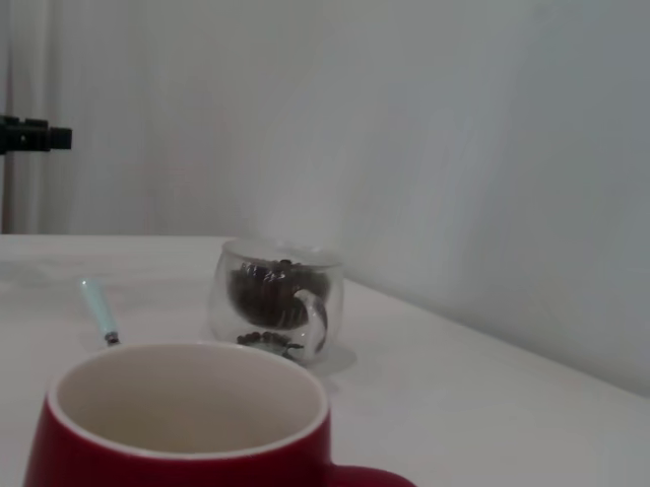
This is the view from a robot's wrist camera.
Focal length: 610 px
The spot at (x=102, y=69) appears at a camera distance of 1.133 m.
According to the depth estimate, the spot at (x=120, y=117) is 1.098 m from the camera.
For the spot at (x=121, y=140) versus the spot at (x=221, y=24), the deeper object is the spot at (x=121, y=140).
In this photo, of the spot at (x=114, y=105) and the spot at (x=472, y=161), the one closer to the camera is the spot at (x=472, y=161).
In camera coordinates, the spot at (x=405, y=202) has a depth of 0.644 m.
